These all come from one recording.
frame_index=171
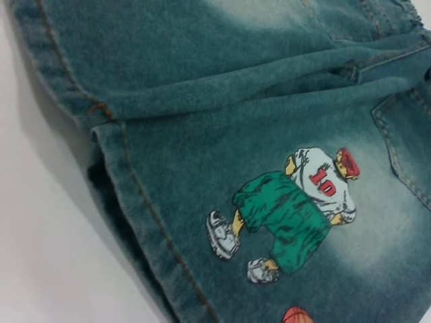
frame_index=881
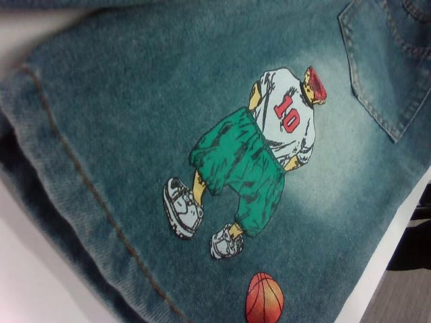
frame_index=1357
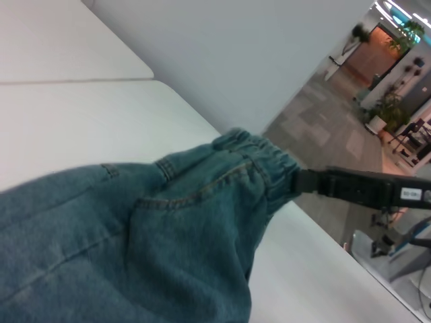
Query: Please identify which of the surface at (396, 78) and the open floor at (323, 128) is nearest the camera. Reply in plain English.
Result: The open floor at (323, 128) is the nearer one.
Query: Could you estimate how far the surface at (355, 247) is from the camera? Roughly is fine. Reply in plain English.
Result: Its depth is about 202 cm.
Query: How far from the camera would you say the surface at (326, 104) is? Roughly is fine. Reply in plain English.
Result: It's 561 cm away.
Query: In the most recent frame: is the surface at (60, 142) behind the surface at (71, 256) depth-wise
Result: Yes
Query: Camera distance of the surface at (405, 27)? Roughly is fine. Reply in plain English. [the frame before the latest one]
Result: Roughly 40 cm.
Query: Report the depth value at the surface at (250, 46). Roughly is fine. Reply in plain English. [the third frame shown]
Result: Its depth is about 66 cm.
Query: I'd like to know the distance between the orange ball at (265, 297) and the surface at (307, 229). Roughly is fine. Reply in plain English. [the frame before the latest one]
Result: Just about 5 cm.
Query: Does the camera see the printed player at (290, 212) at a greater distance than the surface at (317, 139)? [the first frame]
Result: No
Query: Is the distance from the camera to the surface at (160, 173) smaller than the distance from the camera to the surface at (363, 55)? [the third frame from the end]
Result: Yes
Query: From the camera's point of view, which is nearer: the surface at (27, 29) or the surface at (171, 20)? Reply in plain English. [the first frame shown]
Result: The surface at (27, 29) is closer.
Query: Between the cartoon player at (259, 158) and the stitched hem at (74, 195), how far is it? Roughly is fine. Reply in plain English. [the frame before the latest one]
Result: Looks like 10 cm.
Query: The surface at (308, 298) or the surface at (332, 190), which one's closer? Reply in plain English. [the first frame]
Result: The surface at (308, 298) is the nearer one.
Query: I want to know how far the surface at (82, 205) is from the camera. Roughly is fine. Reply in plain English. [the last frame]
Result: I'd say 34 cm.
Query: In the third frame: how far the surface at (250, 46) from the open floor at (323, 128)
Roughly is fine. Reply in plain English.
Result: Estimated: 391 cm.
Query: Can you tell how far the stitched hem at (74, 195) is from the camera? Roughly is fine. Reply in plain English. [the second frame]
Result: Roughly 13 cm.
